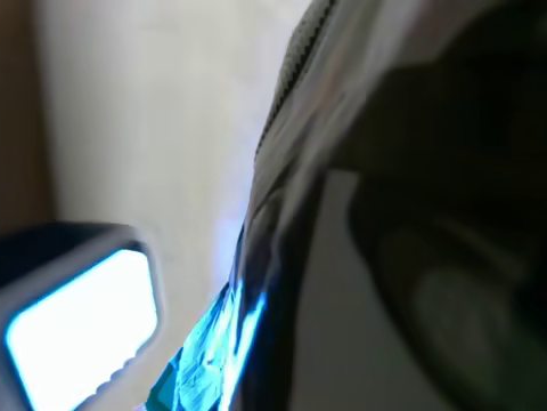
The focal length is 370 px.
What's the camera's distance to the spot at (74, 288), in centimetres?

18.0 cm from the camera.

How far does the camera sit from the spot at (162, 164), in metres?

Looks like 0.264 m.

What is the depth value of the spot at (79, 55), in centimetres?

That's 25.5 cm.

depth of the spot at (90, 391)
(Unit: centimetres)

19.7 cm, roughly.

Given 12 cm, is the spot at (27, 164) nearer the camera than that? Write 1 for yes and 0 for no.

0

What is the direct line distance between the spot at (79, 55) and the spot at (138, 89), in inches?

Around 1.8 in, point to point.

